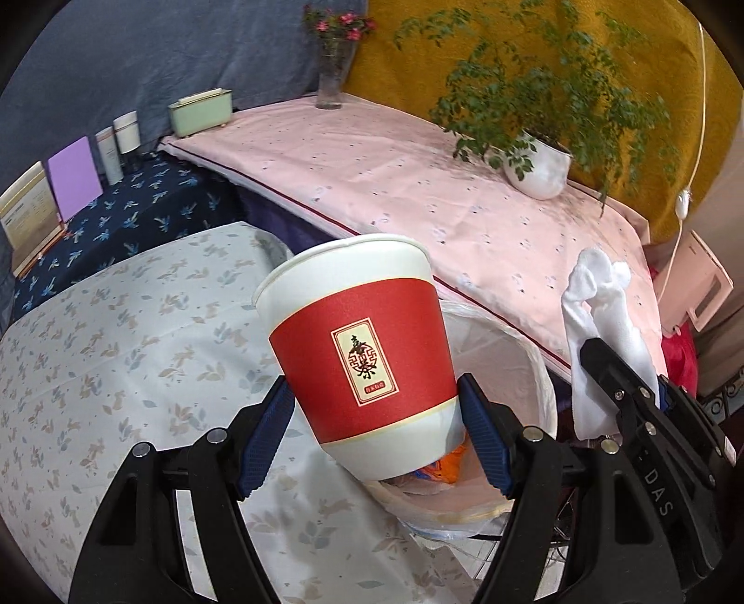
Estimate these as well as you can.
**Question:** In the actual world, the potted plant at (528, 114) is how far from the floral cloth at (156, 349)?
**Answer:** 80.9 centimetres

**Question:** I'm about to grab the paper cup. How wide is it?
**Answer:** 6.4 centimetres

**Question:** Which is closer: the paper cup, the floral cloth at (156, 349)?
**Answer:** the paper cup

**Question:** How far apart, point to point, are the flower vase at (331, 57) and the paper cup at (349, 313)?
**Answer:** 106.0 centimetres

